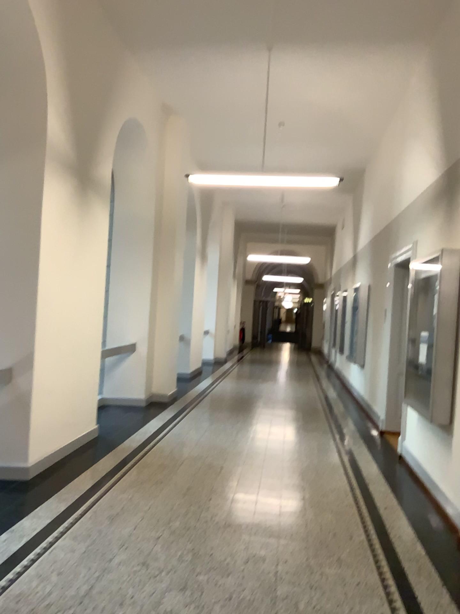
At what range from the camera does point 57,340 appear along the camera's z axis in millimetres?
4832

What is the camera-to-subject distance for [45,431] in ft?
15.4

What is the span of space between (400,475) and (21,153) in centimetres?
452

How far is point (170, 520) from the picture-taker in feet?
12.1

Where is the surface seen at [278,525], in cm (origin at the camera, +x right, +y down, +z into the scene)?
(34, 160, 373)

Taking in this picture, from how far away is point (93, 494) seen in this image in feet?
13.4

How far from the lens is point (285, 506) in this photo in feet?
13.4

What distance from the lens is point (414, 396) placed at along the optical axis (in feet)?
16.0

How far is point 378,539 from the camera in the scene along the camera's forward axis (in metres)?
3.60

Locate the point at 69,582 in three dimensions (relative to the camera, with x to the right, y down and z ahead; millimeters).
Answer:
(-890, 1528, 2822)

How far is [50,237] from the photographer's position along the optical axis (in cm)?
459

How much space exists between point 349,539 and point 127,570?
5.10 ft

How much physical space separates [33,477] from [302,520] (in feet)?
7.77

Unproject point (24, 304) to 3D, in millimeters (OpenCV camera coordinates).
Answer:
(-1785, -5, 4414)

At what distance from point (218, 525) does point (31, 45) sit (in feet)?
13.4

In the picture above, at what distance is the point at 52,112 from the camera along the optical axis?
177 inches
